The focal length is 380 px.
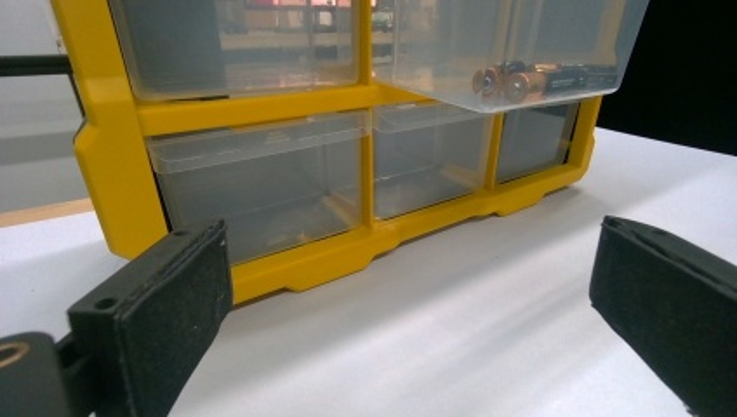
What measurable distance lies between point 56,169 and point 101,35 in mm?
1185

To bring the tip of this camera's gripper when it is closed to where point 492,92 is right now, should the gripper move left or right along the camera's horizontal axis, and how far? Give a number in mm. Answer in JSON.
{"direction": "right", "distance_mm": 47}

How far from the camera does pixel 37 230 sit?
308 millimetres

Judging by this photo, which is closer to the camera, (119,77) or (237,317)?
(119,77)

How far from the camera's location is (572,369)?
18.6 cm

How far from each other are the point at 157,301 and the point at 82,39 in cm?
13.0

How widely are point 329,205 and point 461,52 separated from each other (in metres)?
0.119

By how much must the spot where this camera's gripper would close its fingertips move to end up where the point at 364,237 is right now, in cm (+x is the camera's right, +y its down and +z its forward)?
(-1.2, 1.3, 14.1)

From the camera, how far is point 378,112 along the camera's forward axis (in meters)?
0.224

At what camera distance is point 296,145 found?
201 mm

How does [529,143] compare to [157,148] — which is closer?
[157,148]

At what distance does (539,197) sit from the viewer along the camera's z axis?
34.7 cm

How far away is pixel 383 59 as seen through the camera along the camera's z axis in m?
0.216

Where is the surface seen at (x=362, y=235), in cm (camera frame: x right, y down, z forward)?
(-0.3, 1.9, 25.5)

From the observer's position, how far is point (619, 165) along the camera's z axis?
43.0 centimetres

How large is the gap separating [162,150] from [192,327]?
0.391 feet

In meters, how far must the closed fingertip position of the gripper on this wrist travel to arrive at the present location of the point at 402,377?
0.105

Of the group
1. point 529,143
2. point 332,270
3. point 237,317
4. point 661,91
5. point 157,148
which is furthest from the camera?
point 661,91

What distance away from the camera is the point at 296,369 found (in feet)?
0.618

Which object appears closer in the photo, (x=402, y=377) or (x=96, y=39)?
(x=96, y=39)

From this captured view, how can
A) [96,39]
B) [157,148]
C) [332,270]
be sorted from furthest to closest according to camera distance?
[332,270] > [157,148] > [96,39]

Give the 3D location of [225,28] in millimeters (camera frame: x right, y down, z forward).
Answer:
(-66, -83, 174)

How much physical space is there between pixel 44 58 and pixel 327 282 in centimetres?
86.2

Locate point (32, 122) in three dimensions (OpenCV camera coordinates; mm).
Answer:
(-883, -225, 985)

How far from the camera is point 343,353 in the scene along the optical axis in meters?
0.197

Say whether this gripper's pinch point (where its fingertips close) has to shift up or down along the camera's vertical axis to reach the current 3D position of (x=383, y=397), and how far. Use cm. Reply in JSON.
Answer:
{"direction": "down", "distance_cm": 8.1}

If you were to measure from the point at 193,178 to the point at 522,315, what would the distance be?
0.650ft
